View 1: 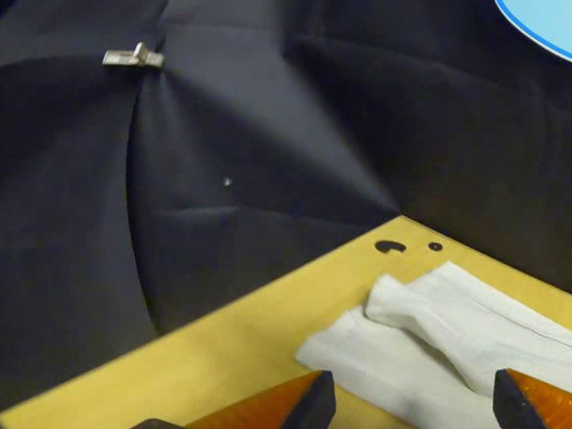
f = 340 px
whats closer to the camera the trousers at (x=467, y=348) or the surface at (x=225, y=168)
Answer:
That's the trousers at (x=467, y=348).
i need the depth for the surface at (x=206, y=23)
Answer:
That's 48.6 cm.
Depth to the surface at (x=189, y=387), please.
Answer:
About 22.2 cm.
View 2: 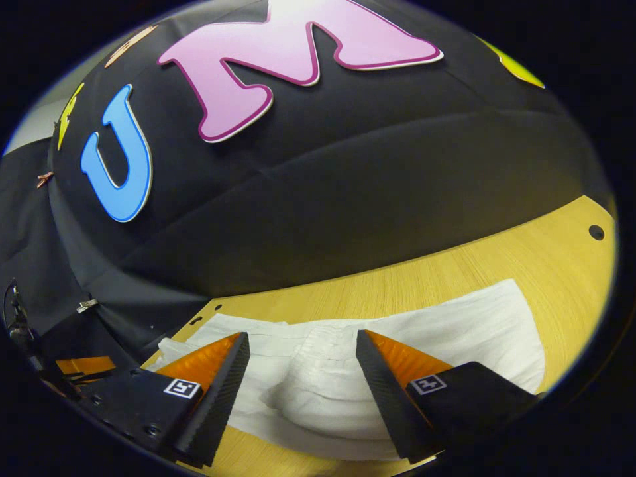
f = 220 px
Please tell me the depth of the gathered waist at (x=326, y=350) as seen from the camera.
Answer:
The camera is 23.0 cm from the gathered waist at (x=326, y=350).
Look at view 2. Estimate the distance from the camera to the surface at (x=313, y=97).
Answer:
I'd say 20.3 cm.
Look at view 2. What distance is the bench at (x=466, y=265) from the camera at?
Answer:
Roughly 26.6 cm from the viewpoint.
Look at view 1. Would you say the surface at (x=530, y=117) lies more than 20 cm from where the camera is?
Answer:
Yes
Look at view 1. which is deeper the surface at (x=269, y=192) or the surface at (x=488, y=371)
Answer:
The surface at (x=269, y=192) is more distant.
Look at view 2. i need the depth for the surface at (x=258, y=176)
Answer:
It's roughly 27.4 cm from the lens.
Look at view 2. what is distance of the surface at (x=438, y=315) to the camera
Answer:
Roughly 20.3 cm from the viewpoint.
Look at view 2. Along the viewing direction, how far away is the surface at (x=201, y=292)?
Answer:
The surface at (x=201, y=292) sits about 50.4 cm away.
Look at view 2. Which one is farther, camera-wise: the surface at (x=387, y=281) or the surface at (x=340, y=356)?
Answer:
The more distant is the surface at (x=387, y=281).
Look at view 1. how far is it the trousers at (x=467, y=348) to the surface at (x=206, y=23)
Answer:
About 65.9 cm.
